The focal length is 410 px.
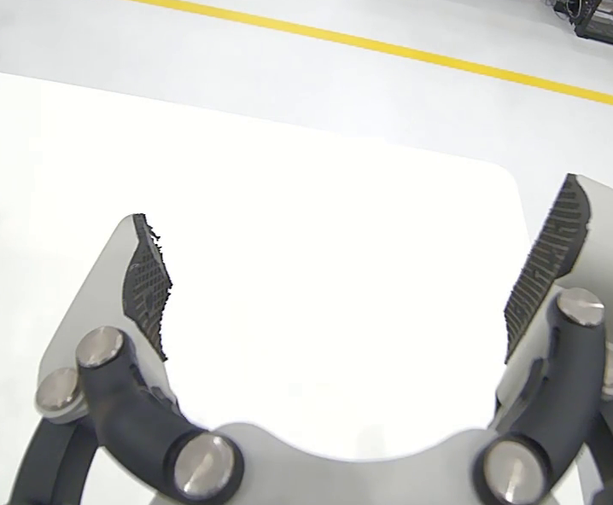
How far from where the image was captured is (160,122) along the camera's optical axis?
0.461m

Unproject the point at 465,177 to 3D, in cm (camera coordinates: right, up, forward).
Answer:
(17.5, 8.0, 43.6)

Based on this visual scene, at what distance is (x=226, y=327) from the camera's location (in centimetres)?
33.9

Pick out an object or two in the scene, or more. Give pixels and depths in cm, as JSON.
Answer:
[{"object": "table", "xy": [317, 182], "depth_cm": 42.2}]

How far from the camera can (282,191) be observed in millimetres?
414

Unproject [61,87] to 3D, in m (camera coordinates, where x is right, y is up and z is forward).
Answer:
(-0.278, 0.185, 0.485)

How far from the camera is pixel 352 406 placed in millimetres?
307

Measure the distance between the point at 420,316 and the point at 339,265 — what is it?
0.269 feet

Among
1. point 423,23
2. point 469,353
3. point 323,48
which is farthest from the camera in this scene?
point 423,23

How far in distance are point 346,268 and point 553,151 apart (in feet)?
4.801

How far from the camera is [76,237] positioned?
15.01 inches

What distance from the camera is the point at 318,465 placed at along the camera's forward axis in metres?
0.066

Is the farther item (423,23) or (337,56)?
(423,23)

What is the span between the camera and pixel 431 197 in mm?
417

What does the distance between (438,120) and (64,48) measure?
1499 millimetres

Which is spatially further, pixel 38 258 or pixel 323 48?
pixel 323 48

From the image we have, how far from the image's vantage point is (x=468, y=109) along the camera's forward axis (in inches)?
61.27

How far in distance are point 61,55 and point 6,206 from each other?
1585 millimetres
